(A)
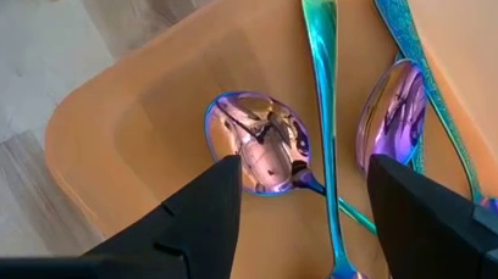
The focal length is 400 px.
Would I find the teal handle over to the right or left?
right

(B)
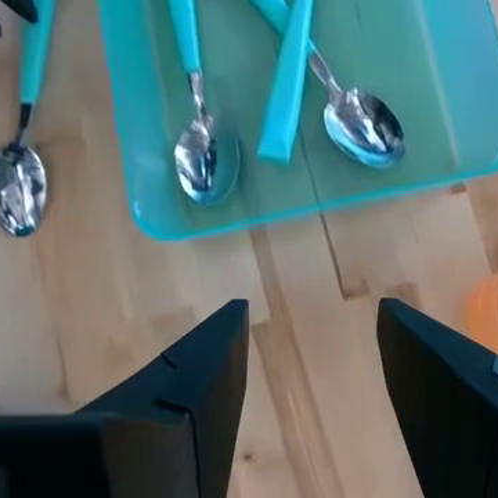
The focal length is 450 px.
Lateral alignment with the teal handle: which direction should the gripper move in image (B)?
left

